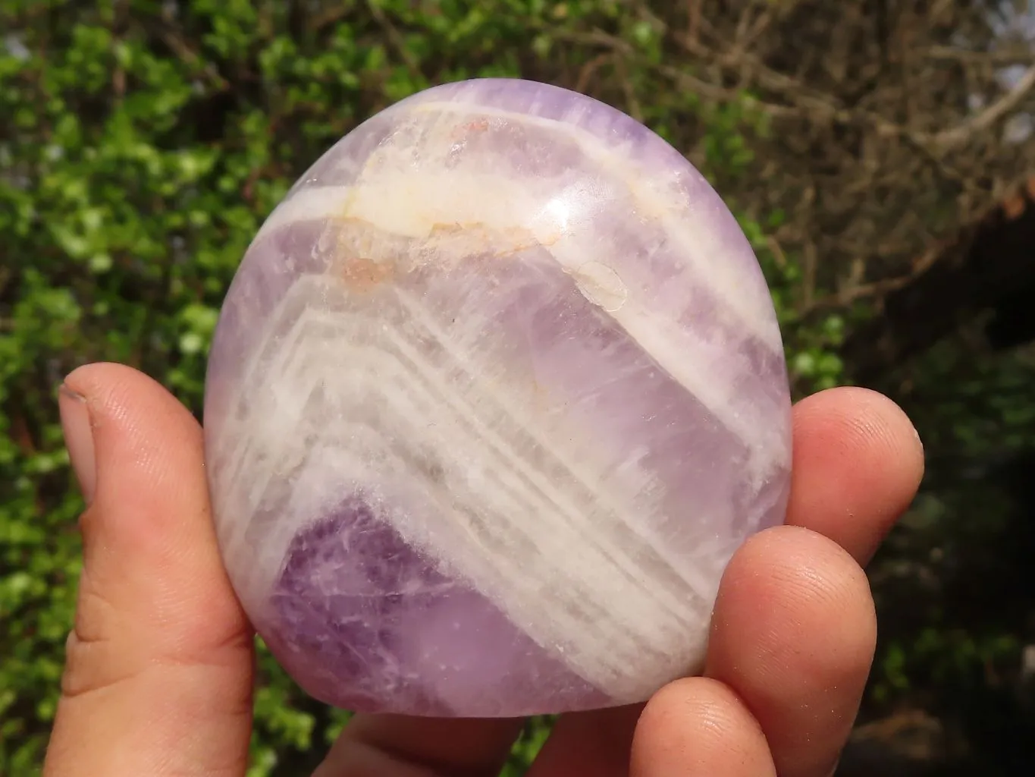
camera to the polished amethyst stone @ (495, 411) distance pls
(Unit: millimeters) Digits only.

138

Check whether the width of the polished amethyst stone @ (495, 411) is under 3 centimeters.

nope

